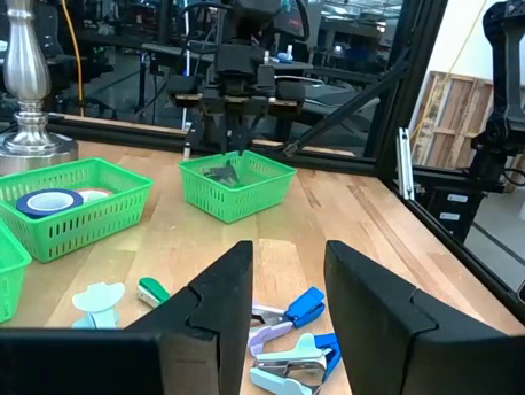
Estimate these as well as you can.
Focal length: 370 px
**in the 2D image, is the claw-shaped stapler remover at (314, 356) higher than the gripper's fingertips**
No.

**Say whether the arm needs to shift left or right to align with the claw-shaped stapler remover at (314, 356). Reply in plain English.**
My answer: right.

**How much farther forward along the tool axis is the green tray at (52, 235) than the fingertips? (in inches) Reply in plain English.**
Around 9 inches forward.

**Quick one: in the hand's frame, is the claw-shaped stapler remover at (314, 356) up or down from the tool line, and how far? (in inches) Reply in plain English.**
Move the gripper 6 inches down.

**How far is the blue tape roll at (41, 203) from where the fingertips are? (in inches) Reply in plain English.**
That's about 15 inches.

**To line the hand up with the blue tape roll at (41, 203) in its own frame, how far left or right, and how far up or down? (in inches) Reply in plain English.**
Move 9 inches left and 4 inches down.

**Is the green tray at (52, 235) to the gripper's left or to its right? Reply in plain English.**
From what I can see, left.

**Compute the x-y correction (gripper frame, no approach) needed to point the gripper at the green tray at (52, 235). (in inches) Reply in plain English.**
Move the gripper 8 inches left and 4 inches down.

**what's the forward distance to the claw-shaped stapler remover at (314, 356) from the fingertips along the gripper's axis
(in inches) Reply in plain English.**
Still 5 inches.

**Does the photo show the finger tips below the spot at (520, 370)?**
No.

